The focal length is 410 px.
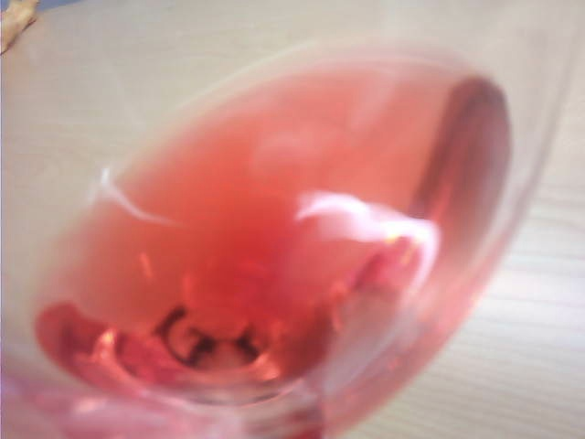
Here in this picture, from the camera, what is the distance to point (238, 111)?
381 millimetres

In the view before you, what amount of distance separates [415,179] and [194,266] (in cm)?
15.7

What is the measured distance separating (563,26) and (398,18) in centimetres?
13.6

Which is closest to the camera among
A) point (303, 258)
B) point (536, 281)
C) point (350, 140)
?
point (536, 281)

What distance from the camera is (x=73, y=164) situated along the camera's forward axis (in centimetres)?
42.2

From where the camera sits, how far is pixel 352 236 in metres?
0.253

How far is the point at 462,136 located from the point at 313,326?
156 millimetres

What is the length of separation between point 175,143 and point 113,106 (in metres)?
0.140

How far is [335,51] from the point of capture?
1.257 ft

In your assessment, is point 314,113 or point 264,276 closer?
point 264,276

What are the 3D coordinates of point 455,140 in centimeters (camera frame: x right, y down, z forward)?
(10.3, -5.1, 27.2)

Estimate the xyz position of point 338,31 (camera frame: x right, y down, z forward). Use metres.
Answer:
(0.039, -0.180, 0.402)

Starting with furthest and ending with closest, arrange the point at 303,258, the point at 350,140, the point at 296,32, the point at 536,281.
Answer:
the point at 296,32 > the point at 350,140 > the point at 303,258 > the point at 536,281

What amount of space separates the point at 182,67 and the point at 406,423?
42.9 centimetres

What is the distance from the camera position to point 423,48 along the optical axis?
341 mm

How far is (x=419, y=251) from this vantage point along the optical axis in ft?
0.764

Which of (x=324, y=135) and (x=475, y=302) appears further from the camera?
(x=324, y=135)

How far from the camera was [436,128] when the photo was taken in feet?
0.931

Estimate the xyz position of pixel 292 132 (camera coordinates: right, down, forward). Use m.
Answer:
(-0.005, -0.070, 0.336)

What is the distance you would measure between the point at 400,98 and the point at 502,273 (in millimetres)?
163

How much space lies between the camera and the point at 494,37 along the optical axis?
320mm

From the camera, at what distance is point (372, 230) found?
250 mm
